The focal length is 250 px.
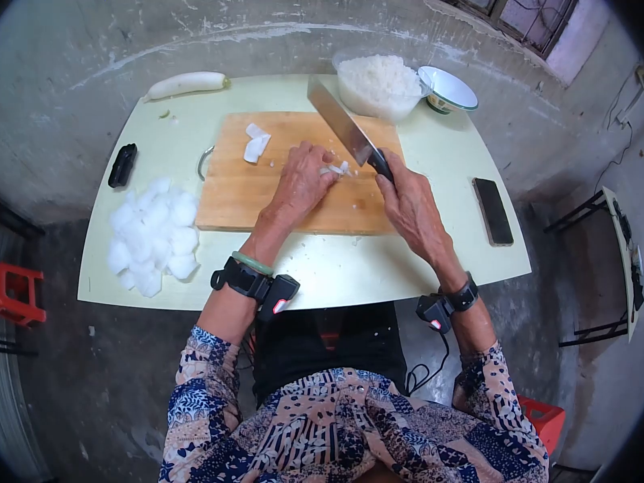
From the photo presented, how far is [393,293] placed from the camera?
1.271 ft

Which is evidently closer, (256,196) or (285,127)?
(256,196)

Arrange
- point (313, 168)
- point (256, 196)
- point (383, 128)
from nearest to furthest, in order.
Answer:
point (313, 168), point (256, 196), point (383, 128)

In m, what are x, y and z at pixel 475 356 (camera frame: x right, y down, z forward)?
(0.251, 0.187, 0.313)

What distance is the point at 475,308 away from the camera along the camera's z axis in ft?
0.994

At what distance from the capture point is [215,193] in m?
0.387

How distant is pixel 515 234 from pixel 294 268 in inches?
20.15

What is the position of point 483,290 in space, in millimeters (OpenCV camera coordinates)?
(1015, 310, 1291)

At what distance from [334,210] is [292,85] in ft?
1.225

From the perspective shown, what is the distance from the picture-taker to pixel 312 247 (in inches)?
15.71

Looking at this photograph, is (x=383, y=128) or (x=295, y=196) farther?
(x=383, y=128)

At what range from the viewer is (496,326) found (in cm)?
116.4

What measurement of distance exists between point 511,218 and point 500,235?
0.083 metres

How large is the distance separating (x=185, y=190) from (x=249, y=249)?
0.653 ft

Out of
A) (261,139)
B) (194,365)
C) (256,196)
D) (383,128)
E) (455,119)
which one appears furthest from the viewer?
(455,119)

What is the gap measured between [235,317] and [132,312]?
3.335 feet

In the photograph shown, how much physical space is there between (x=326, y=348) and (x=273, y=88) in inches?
26.13

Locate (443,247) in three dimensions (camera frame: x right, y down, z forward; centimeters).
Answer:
(15.5, 0.9, 29.1)

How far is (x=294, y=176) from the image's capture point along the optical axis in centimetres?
34.0

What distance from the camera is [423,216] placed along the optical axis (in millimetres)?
284

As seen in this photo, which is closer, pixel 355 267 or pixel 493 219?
pixel 355 267

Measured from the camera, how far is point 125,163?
401 mm

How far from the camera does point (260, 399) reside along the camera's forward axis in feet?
1.461
